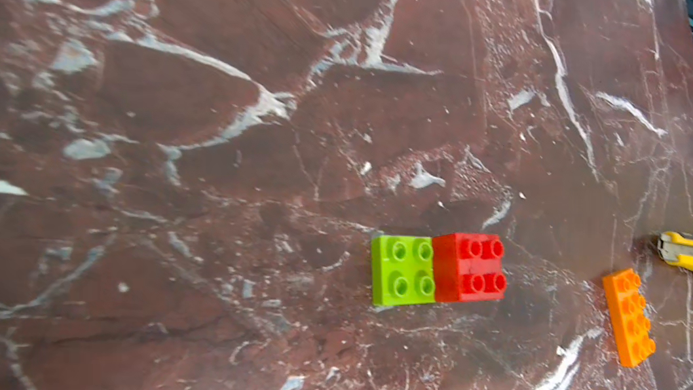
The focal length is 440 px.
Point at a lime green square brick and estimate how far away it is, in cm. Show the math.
Location: (401, 253)
Edges: (402, 237), (404, 304)
Apparent size = sqrt((404 - 402)^2 + (304 - 237)^2) = 67 px
Physical size ≈ 3.1 cm
Depth = focal length * physical size / apparent size = 440 * 3.1 / 67 = 20.4 cm
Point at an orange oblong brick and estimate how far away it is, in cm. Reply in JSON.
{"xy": [623, 284], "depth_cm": 33.3}
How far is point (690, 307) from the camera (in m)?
0.42
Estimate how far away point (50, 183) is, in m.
0.15
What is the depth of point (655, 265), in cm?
39.5
